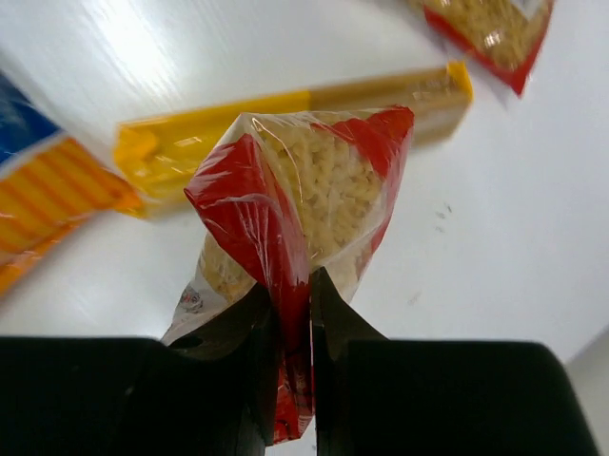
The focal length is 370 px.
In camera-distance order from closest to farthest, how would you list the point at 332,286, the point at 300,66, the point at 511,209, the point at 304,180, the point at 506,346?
the point at 506,346 < the point at 332,286 < the point at 304,180 < the point at 300,66 < the point at 511,209

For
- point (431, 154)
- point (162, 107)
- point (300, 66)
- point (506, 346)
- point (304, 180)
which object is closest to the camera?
point (506, 346)

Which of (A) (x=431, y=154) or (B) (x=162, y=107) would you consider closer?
(B) (x=162, y=107)

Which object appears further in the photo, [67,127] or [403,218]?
[403,218]

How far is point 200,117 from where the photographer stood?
0.808 ft

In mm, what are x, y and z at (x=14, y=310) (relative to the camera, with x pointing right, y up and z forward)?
(-209, -60, 259)

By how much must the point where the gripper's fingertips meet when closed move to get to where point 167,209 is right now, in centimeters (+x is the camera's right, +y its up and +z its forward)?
(-10.3, 3.1, 13.1)

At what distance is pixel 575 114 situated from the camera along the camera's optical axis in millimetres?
399

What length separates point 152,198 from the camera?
241 millimetres

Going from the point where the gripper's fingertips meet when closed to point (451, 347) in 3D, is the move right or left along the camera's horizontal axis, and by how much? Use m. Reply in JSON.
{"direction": "right", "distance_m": 0.019}

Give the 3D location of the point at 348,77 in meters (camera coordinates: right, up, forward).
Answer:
(0.029, 0.121, 0.305)

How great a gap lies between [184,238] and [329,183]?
182 millimetres

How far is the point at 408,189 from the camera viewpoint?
0.347 m

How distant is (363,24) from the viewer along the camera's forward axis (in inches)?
11.85

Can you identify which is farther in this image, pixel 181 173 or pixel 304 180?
pixel 181 173

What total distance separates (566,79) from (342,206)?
1.235 feet

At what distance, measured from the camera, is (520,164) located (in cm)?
38.7

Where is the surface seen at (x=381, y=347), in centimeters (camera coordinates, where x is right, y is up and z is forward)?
(0.6, -1.1, 3.4)

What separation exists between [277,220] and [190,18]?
0.218m

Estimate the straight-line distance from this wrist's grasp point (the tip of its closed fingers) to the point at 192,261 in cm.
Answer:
17.1

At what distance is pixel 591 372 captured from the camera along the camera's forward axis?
489 mm

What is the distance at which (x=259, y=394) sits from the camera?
8.1cm

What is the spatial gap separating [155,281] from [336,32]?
24.2 cm

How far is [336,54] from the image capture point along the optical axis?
0.979 feet

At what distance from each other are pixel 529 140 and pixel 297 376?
1.236ft

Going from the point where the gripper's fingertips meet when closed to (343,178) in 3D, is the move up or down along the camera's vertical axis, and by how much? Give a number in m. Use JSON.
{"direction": "up", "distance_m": 0.038}
